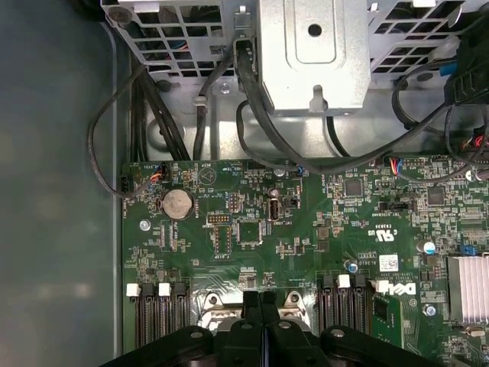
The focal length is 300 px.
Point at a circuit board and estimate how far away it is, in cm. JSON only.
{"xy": [352, 246], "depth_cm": 21.0}
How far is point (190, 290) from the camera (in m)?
0.208
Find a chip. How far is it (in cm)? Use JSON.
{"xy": [352, 185], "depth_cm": 21.2}
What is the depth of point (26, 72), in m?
0.124
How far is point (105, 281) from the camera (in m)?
0.190
